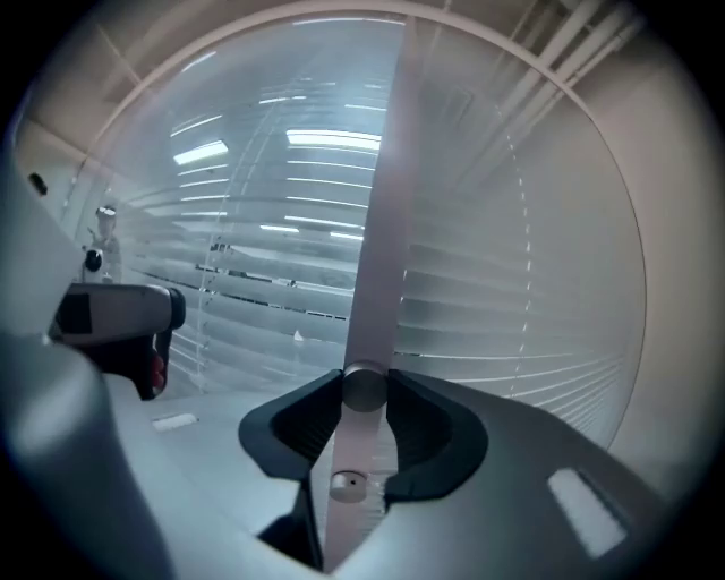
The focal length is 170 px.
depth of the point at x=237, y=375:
16.2 centimetres
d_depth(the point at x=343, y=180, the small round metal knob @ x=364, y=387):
8.1 centimetres
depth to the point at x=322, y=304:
16.9 centimetres
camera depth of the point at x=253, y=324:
16.6 centimetres
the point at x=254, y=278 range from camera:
16.8 centimetres
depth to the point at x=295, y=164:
17.9 centimetres
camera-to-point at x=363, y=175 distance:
18.1 centimetres
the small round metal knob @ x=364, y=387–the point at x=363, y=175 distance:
21.3 centimetres
